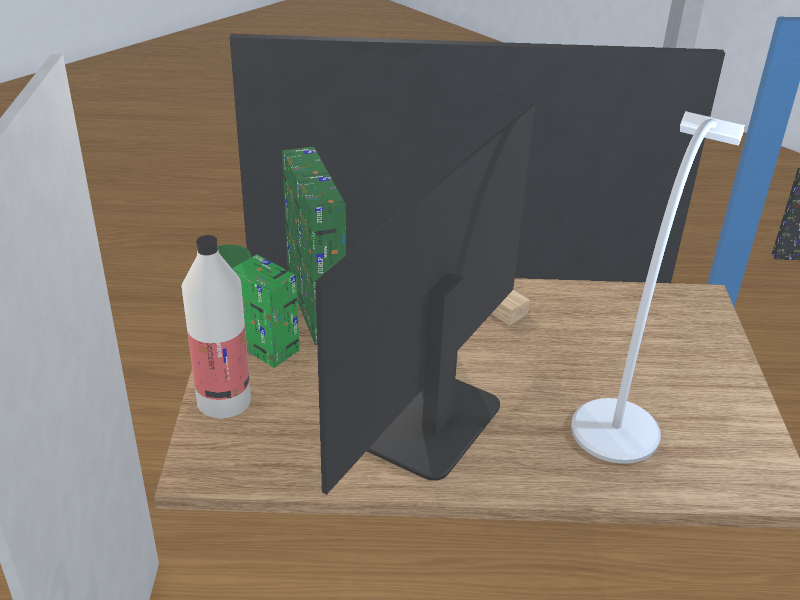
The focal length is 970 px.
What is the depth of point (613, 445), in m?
1.504
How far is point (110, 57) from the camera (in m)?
5.020
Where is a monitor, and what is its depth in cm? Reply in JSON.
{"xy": [416, 314], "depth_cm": 136.5}
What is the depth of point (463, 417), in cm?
155.8
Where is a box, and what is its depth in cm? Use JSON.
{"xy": [311, 225], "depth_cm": 156.2}
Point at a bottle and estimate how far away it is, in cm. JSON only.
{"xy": [216, 333], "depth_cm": 145.4}
